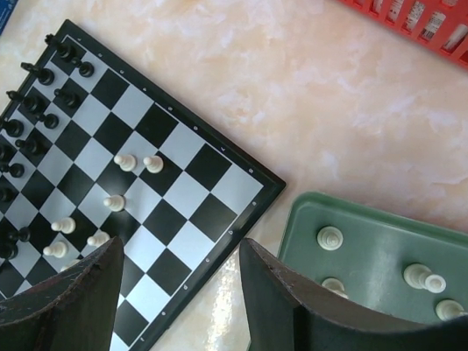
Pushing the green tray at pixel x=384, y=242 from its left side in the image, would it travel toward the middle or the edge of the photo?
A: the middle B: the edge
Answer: B
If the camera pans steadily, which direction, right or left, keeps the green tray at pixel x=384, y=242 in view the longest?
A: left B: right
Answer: B
